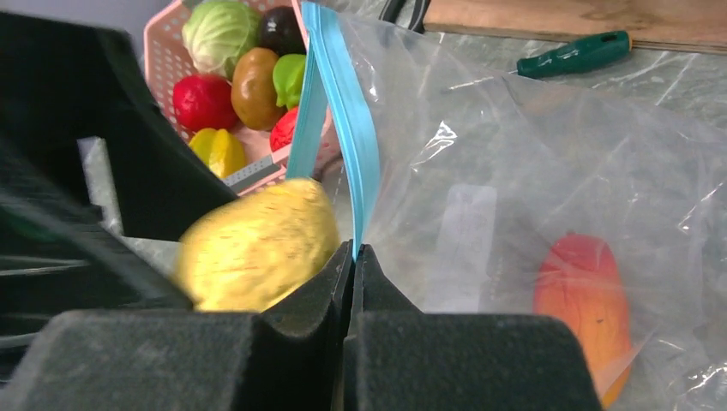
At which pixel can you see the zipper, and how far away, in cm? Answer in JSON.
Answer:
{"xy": [347, 138], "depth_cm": 13.3}

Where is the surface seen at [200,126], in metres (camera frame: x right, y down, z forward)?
(-0.199, -0.091, 0.433)

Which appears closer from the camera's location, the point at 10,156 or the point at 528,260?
the point at 10,156

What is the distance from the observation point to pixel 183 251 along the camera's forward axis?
13.0 cm

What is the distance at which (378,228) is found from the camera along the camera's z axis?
0.355m

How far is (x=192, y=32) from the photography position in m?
0.430

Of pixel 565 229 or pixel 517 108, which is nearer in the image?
pixel 565 229

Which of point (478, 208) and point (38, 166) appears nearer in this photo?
point (38, 166)

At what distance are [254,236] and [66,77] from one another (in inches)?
4.45

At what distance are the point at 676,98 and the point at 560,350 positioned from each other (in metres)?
0.359

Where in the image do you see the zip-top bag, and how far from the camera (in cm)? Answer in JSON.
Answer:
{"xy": [514, 163], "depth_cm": 32.6}

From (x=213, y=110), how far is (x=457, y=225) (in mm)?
304

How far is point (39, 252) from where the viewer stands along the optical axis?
11.3 cm

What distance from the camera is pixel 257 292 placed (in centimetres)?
12.2

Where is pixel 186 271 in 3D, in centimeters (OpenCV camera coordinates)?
(-6.1, 2.2, 12.3)

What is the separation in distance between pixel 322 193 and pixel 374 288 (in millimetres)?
70

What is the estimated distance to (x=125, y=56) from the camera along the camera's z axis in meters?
0.169

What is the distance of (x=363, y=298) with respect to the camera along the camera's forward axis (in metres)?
0.088

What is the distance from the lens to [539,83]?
337 mm
